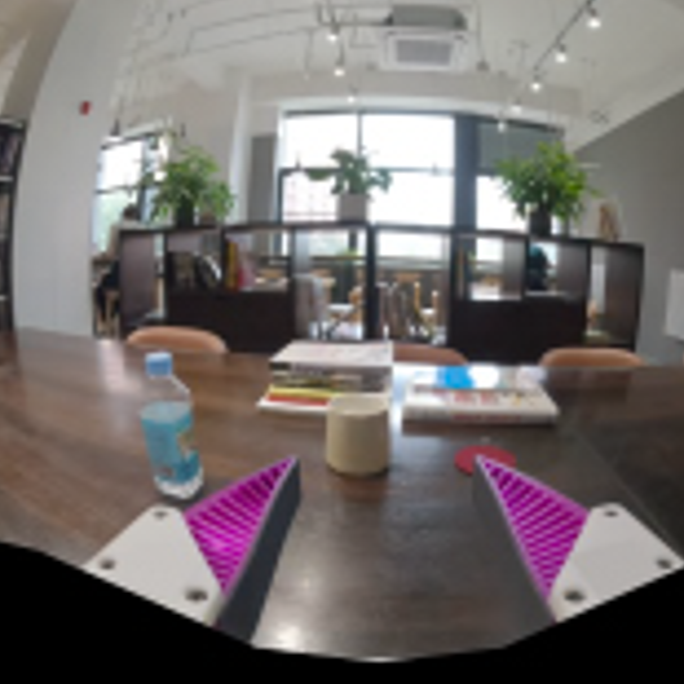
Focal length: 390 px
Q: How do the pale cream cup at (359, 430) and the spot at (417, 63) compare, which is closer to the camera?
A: The pale cream cup at (359, 430)
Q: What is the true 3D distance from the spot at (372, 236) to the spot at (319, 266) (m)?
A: 4.3 metres
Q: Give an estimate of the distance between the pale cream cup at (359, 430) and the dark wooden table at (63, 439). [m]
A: 0.5 metres
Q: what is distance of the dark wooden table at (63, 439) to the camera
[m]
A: 0.5 metres
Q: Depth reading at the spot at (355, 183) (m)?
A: 2.0 metres
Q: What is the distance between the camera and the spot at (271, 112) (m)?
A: 5.8 metres
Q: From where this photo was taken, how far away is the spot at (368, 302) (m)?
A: 1.8 metres
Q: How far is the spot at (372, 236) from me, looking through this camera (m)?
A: 1.7 metres
